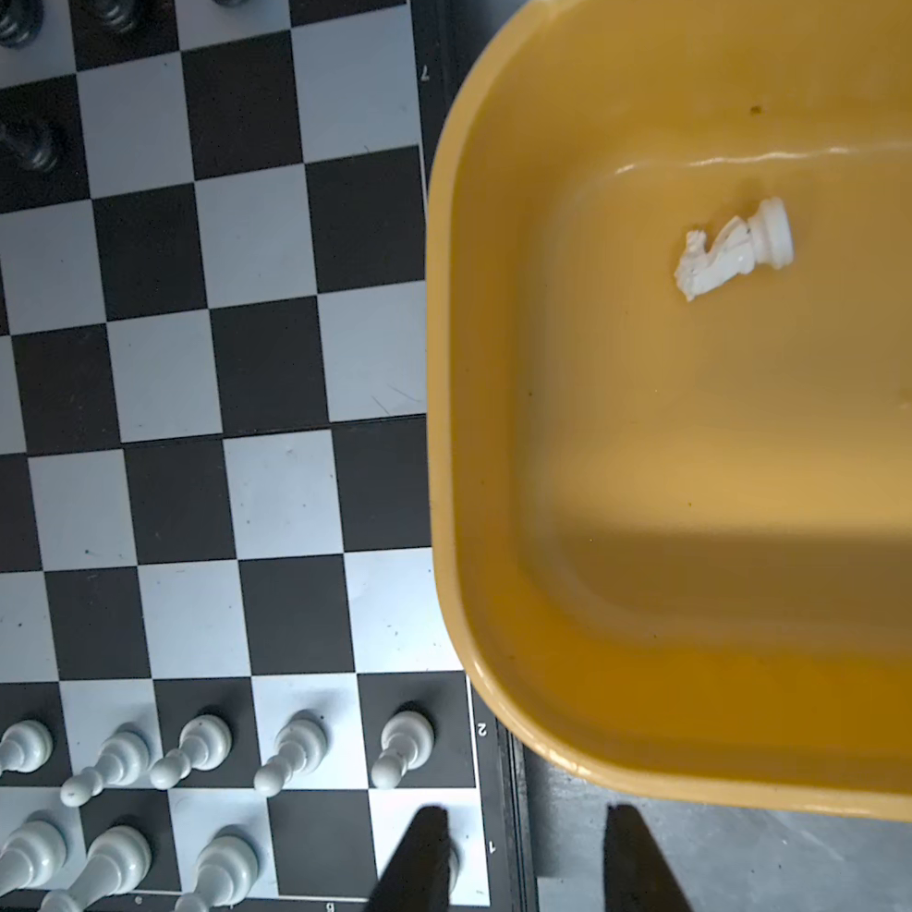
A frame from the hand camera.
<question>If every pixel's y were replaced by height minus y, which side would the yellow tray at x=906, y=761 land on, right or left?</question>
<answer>right</answer>
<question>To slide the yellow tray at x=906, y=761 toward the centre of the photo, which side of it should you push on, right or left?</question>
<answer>right</answer>
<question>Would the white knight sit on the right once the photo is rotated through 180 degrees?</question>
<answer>no</answer>
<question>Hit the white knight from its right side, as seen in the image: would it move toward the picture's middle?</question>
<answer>yes</answer>
